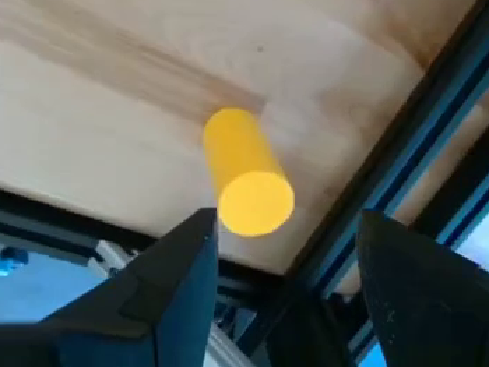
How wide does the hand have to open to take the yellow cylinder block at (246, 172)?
About 26mm across.
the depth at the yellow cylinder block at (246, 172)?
Somewhere near 170mm.
